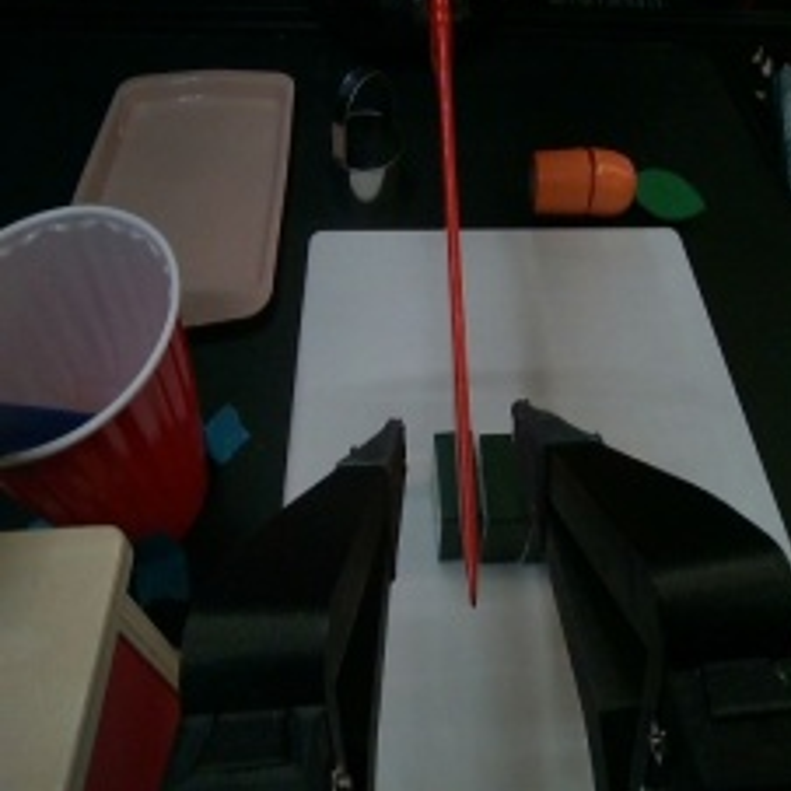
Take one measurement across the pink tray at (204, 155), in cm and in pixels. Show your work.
Real size ~ 15.4 cm
Edge pixels: (80, 180), (282, 205)
Size in the image = sqrt((282 - 80)**2 + (205 - 180)**2) = 204 px
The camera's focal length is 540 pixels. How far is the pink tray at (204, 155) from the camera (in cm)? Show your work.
Depth = focal length * real size / size in the image = 540 * 15.4 / 204 = 40.8 cm
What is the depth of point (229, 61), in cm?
51.8
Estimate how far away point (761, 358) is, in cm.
37.3
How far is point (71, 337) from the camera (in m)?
0.268
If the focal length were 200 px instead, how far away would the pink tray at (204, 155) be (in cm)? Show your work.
Depth = focal length * real size / size in the image = 200 * 15.4 / 204 = 15.1 cm
